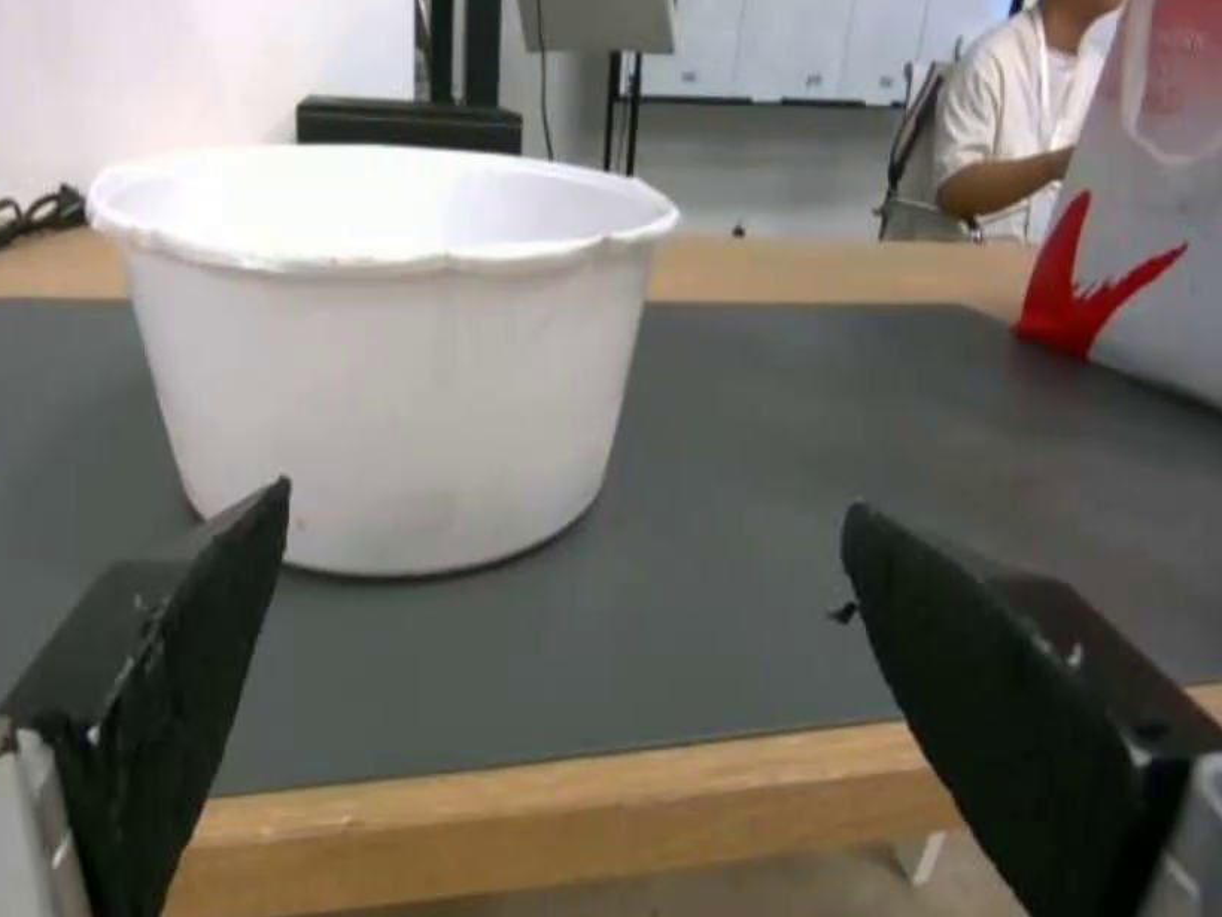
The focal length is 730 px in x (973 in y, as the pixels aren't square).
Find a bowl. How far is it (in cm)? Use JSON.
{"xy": [382, 345], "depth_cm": 22.6}
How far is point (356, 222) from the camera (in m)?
0.398
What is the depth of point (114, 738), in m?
0.080
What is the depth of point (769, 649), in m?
0.249
